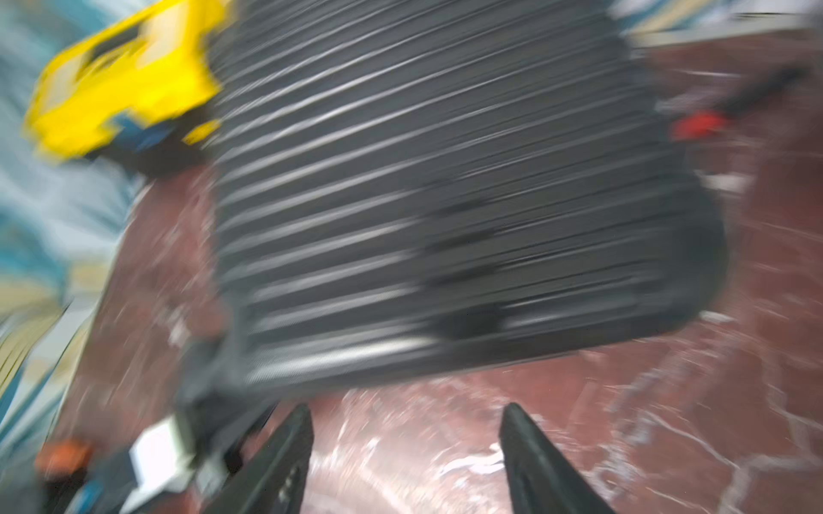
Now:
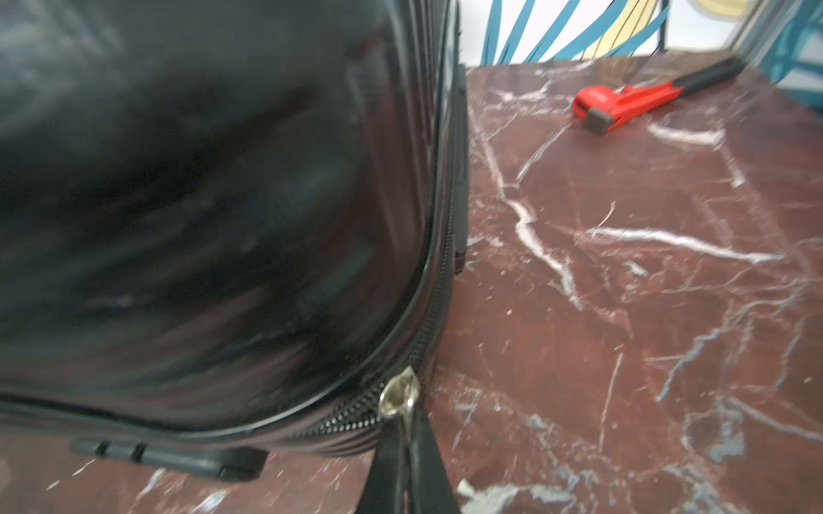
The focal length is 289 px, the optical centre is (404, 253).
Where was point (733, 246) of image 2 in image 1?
hidden
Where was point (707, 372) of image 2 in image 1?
[641, 397]
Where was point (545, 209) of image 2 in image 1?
hidden
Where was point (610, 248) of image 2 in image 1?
hidden
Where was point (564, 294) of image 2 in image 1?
hidden
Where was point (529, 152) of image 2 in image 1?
hidden
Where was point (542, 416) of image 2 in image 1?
[537, 413]
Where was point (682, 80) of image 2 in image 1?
[731, 107]
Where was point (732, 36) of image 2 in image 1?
out of view
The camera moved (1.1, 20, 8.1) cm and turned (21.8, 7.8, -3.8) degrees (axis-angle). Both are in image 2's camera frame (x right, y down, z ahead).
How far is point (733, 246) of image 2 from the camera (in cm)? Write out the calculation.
Match in image 1: hidden, so can't triangulate
Depth ≈ 22.7 cm
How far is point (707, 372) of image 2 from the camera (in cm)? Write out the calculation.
Match in image 1: (641, 397)
Lens distortion: small, but non-square pixels can throw off triangulation
Depth ≈ 18.1 cm
